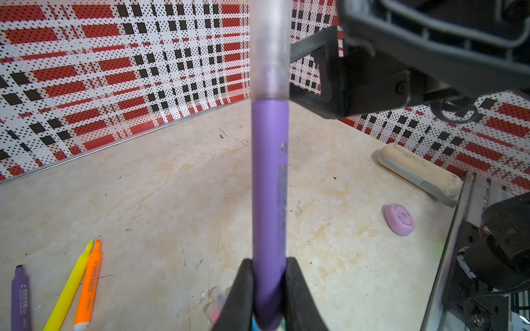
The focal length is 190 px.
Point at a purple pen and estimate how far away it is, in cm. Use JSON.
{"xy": [269, 13], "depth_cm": 5.5}
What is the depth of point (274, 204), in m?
0.064
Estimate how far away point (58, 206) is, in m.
0.363
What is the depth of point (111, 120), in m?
0.529
